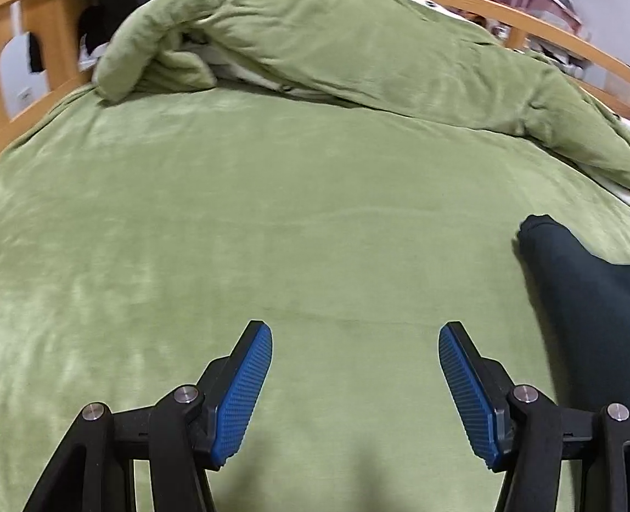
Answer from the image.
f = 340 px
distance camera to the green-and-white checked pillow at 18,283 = green-and-white checked pillow not found
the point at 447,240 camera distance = 0.354 metres
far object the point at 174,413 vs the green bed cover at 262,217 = the green bed cover at 262,217
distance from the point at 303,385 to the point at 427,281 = 0.156 metres
